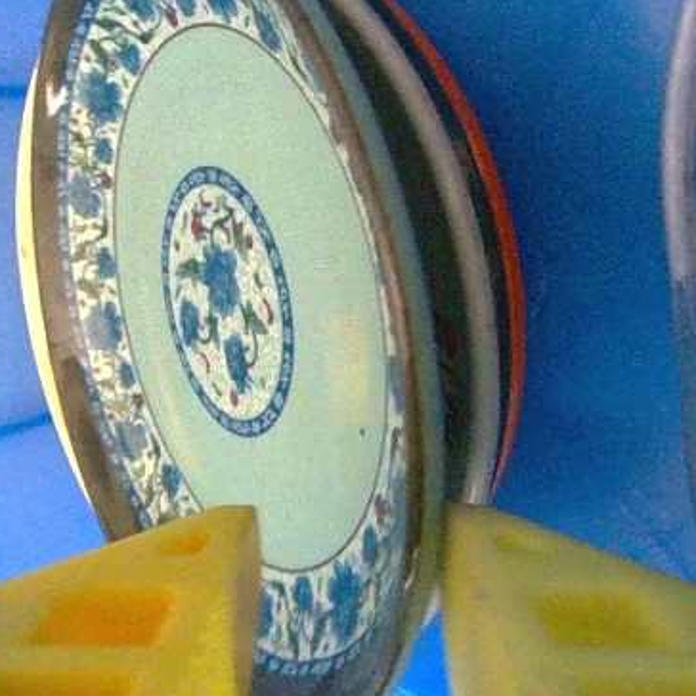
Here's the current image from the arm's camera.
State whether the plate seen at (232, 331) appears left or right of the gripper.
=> Hmm, left.
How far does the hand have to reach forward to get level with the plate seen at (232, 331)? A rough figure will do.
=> Looks like 6 centimeters.
